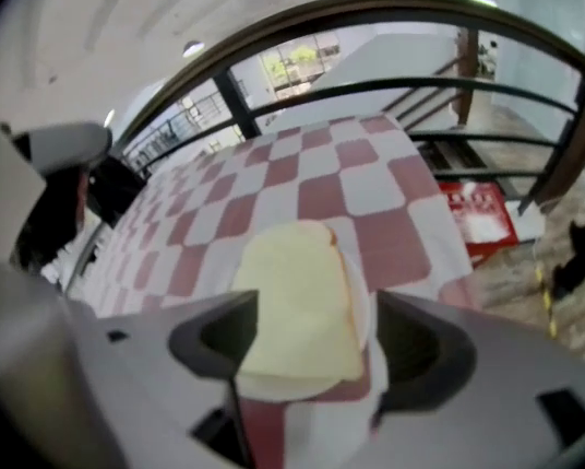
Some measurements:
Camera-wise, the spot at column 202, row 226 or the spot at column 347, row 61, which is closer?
The spot at column 202, row 226

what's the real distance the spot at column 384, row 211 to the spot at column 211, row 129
Roughly 25.3 inches

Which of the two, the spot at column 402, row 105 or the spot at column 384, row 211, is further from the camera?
The spot at column 402, row 105

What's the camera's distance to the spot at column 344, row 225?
Roughly 6.8 inches

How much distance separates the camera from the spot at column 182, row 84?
Roughly 13.6 inches

